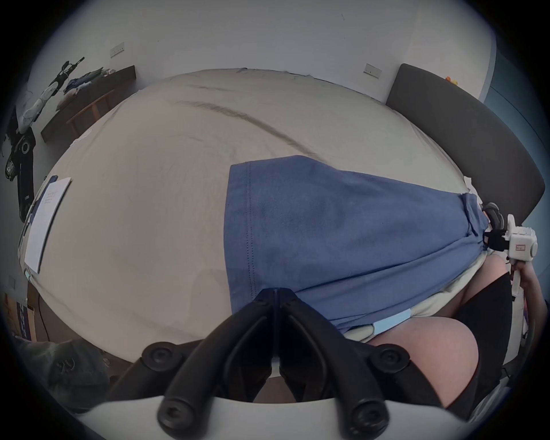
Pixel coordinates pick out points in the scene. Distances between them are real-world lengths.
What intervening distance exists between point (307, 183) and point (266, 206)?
61 mm

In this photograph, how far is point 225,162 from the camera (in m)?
0.198

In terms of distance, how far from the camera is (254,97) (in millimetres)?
370

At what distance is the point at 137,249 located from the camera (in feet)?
0.417

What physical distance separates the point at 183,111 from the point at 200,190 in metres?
0.295

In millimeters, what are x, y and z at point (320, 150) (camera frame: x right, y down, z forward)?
(74, -113, 240)

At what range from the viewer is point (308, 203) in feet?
0.561

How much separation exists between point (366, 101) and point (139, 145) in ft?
3.670

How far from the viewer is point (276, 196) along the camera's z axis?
17.0cm

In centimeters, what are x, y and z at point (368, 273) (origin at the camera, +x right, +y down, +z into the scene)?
(10.0, 5.7, 15.1)

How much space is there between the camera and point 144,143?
21.2cm

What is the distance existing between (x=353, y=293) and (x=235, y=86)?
69.3 centimetres

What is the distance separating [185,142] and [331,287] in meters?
0.285

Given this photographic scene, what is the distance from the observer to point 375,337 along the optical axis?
0.123m

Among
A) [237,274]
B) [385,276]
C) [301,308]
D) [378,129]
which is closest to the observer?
[301,308]

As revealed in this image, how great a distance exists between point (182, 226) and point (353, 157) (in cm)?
27.5

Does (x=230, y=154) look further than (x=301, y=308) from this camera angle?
Yes

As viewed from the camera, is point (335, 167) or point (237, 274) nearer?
point (237, 274)

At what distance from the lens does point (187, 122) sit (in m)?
0.258

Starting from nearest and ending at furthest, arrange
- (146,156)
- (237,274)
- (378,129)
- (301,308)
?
1. (301,308)
2. (237,274)
3. (146,156)
4. (378,129)

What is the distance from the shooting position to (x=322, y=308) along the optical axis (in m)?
0.129

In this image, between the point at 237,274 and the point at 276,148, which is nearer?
the point at 237,274

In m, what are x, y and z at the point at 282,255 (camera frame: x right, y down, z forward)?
(0.006, 0.031, 0.141)
